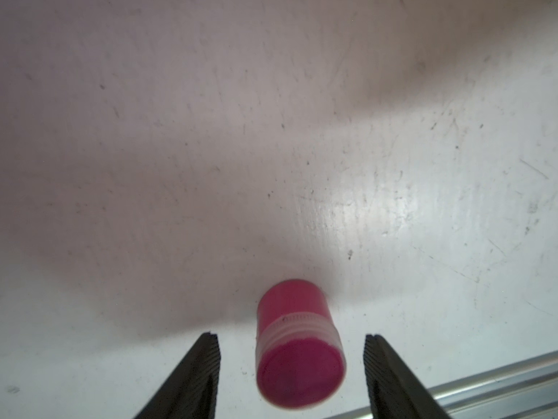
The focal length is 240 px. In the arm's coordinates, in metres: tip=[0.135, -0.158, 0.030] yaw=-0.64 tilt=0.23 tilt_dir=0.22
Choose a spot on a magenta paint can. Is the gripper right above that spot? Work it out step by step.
Magenta paint can: at (298, 347)
Going straight down, the gripper lands at: (299, 348)
Error right in the picture ≈ -0.001 m
Error up in the picture ≈ 0.009 m
Picture right, in the arm's axes = (cos(yaw), sin(yaw)) = (cos(-0.64), sin(-0.64)) = (0.802, -0.597)
Picture up, in the arm's axes = (-sin(yaw), cos(yaw)) = (0.597, 0.802)
Move = error right × picture right + error up × picture up = -0.001 × (0.802, -0.597) + 0.009 × (0.597, 0.802) = (0.005, 0.008) m
Goal = tip + move = (0.135, -0.158) + (0.005, 0.008) = (0.140, -0.150) m
Length of the move = √(0.005² + 0.008²) = 0.009 m
Lined up (within 0.02 m)? 0.009 < 0.02, so yes
